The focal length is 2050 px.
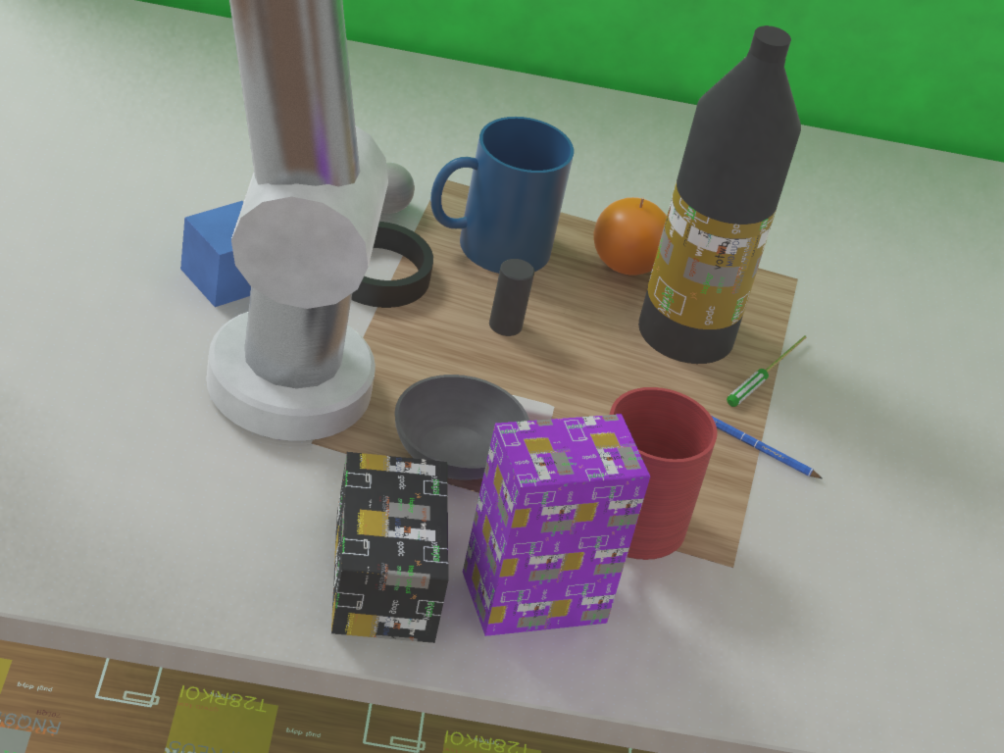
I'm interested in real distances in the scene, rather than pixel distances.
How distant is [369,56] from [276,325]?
0.569 meters

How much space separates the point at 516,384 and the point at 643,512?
216 mm

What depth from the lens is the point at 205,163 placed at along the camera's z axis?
191.3cm

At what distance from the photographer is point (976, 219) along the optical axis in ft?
6.747

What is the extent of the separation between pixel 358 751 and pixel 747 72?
1.083 m

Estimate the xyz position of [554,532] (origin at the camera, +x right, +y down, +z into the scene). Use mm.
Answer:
(38, 112, 1469)

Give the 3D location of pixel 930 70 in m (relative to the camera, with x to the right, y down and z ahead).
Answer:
(0.437, -0.312, 2.093)

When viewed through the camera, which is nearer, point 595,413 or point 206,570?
point 206,570

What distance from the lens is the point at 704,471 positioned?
1579 mm

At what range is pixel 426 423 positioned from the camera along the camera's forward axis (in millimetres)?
1680

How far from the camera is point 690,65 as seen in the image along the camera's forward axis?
2112mm

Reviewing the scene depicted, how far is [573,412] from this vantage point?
5.686 feet

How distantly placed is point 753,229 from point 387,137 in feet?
1.433

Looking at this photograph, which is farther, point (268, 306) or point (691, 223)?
point (691, 223)

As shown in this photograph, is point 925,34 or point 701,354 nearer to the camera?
point 701,354

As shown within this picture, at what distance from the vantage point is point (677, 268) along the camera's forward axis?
5.756ft

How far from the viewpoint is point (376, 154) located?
1594 millimetres
